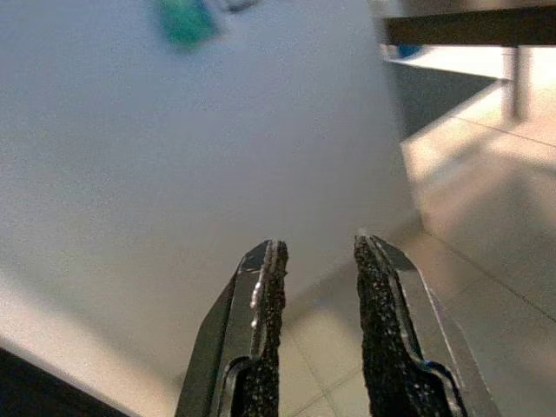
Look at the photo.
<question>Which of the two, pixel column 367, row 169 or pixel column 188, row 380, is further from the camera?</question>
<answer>Pixel column 367, row 169.</answer>
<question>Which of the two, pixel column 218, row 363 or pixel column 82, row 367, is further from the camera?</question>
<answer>Pixel column 82, row 367.</answer>
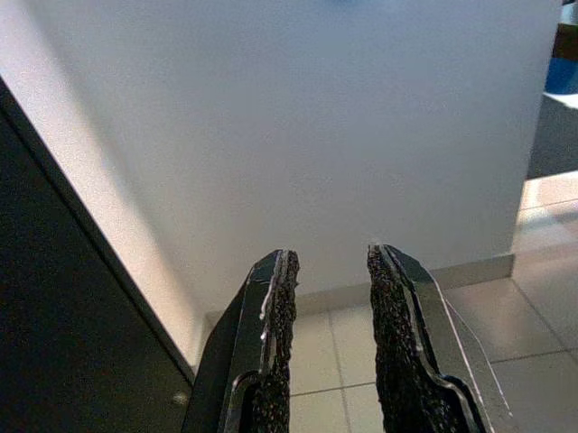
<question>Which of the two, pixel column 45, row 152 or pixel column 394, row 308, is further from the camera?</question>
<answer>Pixel column 45, row 152.</answer>
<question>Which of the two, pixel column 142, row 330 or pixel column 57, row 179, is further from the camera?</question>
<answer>Pixel column 142, row 330.</answer>
